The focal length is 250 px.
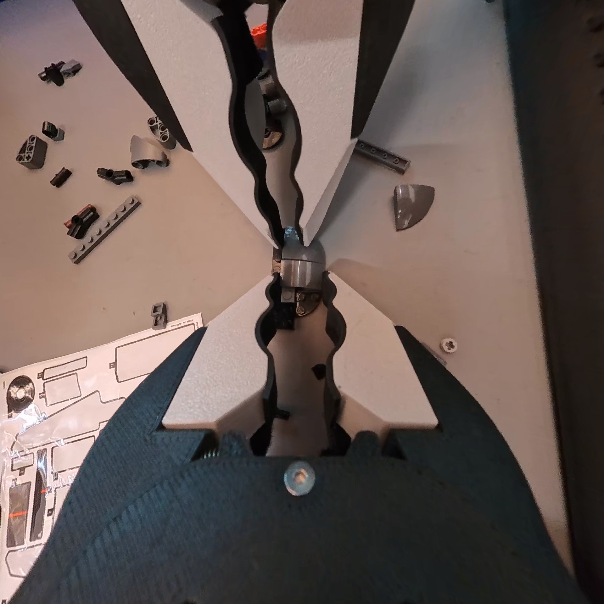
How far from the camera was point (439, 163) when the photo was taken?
156 mm

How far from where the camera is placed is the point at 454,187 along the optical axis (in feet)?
0.50

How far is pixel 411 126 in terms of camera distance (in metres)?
0.16

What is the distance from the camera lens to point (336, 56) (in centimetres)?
7.4

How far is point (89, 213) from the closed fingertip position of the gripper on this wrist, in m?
0.16

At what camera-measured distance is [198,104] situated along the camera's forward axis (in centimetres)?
8.7

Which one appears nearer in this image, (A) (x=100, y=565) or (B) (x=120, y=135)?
(A) (x=100, y=565)

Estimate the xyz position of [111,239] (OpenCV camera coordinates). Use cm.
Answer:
(-13.7, -4.5, 18.2)

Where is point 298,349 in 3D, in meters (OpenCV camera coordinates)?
(-0.002, 0.028, 0.153)

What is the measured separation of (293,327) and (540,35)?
217mm

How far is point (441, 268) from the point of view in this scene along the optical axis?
14.7 centimetres

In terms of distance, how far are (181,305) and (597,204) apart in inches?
9.10

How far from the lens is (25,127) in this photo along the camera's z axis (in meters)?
0.21

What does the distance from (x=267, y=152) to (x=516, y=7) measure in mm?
173

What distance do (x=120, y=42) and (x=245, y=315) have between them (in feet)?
0.30

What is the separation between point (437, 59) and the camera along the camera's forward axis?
16.6cm

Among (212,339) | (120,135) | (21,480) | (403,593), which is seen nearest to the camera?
(403,593)

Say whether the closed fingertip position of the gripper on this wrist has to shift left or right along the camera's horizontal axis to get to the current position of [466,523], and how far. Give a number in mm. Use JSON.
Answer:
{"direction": "right", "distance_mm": 28}

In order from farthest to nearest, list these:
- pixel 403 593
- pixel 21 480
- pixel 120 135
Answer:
pixel 120 135 > pixel 21 480 > pixel 403 593

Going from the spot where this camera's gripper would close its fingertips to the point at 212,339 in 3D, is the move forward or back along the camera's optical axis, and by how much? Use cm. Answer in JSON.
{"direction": "back", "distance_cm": 6.4}

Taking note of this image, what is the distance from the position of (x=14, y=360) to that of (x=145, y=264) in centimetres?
11.6

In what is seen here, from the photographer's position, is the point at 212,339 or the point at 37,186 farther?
the point at 37,186

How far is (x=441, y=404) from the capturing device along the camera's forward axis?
0.07m

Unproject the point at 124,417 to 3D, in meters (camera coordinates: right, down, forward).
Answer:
(-0.045, 0.029, 0.064)

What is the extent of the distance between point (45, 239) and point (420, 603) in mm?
275

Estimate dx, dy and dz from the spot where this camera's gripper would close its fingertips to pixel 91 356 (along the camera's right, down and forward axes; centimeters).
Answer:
(-14.0, 5.2, 1.7)

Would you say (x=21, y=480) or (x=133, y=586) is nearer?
(x=133, y=586)
